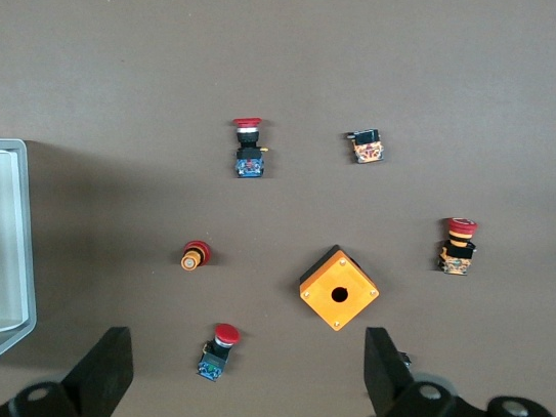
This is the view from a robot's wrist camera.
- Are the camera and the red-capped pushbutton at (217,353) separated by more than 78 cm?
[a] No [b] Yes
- a
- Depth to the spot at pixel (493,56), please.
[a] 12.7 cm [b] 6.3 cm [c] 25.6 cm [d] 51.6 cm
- d
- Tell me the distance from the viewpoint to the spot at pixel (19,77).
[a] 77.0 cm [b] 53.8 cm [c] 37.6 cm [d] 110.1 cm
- b
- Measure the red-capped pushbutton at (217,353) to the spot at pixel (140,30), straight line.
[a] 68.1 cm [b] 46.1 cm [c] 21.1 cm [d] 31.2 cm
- b
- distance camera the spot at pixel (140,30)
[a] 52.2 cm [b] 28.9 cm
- a
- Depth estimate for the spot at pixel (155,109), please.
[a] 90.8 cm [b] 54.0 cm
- b
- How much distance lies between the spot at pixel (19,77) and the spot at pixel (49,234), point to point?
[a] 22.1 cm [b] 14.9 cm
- a
